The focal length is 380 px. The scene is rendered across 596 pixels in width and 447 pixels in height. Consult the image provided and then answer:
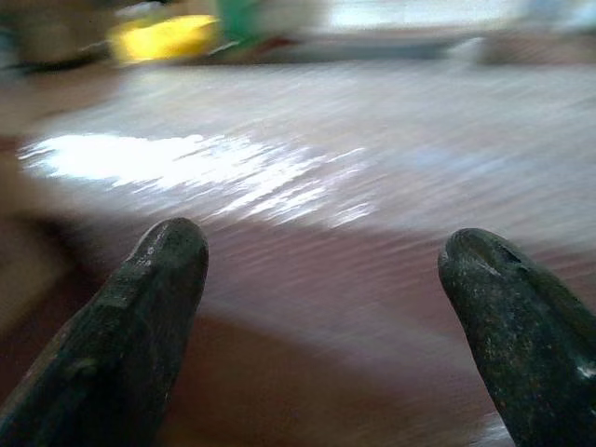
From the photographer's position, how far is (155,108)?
0.33 metres

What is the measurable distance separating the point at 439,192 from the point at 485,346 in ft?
0.62

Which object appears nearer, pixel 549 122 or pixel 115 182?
pixel 549 122

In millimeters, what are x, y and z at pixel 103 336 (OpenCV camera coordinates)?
(-31, 18, 58)

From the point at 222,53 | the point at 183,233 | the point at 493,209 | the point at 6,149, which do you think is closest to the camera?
the point at 183,233

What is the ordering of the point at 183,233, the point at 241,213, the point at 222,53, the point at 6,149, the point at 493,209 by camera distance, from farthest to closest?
1. the point at 222,53
2. the point at 6,149
3. the point at 241,213
4. the point at 493,209
5. the point at 183,233

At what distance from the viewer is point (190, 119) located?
0.989 feet

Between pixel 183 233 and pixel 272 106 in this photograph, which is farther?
pixel 272 106

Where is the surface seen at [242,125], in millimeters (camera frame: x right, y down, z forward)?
(-45, -73, 284)

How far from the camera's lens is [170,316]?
75mm

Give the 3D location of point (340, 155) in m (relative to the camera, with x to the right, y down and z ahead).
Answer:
(0.027, -0.046, 0.263)

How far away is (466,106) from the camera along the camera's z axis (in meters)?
0.29

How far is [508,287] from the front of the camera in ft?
0.24

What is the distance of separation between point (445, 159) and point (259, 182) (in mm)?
131

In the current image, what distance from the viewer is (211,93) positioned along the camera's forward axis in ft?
1.15

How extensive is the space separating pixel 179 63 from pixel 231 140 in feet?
0.82

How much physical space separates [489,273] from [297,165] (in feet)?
0.66

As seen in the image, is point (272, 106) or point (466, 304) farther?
point (272, 106)

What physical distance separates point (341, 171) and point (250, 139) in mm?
71

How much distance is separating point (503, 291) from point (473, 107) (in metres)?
0.25

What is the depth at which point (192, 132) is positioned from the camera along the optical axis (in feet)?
0.94

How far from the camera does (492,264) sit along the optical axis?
0.08 m

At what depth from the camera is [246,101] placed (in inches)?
12.71
